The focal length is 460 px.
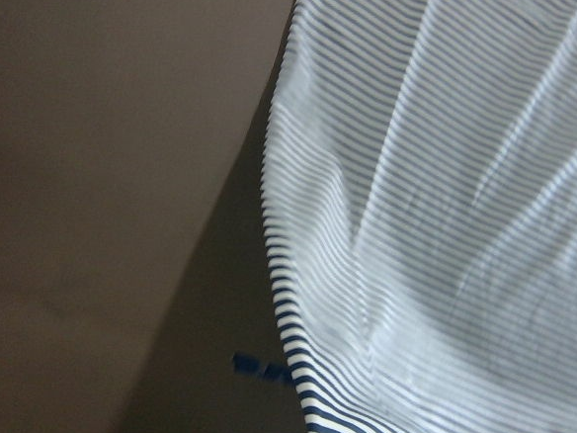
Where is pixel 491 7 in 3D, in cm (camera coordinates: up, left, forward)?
(17.0, -16.5, 37.9)

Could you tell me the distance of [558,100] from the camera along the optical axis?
38.4cm

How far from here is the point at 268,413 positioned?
0.957 feet

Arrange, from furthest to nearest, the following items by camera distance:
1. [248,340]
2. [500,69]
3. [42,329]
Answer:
[500,69]
[248,340]
[42,329]

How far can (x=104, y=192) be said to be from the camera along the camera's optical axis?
28.0cm

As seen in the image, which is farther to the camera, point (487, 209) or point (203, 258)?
point (487, 209)

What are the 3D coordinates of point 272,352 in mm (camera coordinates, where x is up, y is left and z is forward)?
(-88, 11, 297)

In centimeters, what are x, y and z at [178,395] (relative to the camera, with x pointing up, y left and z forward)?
(-11.0, 6.7, 27.8)

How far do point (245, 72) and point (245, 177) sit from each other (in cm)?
7.3

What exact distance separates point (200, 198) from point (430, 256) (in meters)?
0.168

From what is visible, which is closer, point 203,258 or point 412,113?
point 203,258

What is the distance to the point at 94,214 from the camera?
276 millimetres

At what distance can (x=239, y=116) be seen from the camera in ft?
1.021

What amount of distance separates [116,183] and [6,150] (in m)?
0.063

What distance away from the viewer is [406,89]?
34.4cm

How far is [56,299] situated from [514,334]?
312mm

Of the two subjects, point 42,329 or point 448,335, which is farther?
point 448,335

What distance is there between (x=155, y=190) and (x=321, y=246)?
110mm

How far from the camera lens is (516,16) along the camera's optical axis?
0.387 meters

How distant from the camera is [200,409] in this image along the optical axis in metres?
0.280

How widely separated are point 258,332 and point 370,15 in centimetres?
24.4

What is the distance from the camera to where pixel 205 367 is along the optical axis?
28.4cm

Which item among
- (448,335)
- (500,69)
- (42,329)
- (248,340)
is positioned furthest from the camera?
(500,69)
